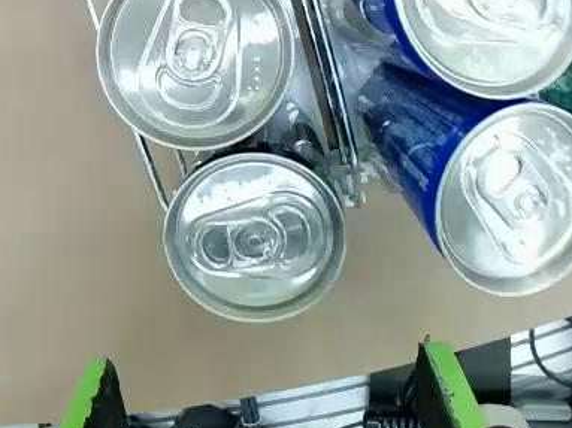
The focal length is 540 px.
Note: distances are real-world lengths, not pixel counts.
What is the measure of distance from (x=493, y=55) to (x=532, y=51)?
11 mm

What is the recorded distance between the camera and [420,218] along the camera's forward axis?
0.494 feet

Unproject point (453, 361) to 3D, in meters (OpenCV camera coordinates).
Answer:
(0.042, 0.037, 0.128)

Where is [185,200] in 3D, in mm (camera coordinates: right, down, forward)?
(-28, -4, 151)

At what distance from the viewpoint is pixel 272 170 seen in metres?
0.15

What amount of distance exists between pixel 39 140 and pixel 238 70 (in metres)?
0.18

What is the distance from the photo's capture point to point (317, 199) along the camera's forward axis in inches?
5.85

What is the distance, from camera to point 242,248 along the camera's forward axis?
0.503ft

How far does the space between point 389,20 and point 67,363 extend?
0.29 metres

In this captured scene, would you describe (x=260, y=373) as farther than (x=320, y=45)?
Yes

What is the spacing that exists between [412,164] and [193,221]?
2.56 inches

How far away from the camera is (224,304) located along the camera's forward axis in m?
0.16

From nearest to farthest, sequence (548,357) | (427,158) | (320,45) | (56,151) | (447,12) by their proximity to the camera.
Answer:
(447,12) < (427,158) < (320,45) < (56,151) < (548,357)

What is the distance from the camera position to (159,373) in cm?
31.9

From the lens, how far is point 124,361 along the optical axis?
12.42 inches

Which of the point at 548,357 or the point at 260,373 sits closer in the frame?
the point at 260,373

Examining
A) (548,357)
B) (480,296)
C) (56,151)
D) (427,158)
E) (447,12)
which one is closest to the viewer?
(447,12)

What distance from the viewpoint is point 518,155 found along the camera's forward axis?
5.04 inches

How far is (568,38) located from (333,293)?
20.8 cm

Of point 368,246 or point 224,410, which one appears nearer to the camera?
point 368,246

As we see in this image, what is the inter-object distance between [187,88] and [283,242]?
0.164 ft

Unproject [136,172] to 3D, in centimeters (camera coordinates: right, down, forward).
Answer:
(-7.8, -2.2, 27.4)

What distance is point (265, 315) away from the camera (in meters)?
0.16
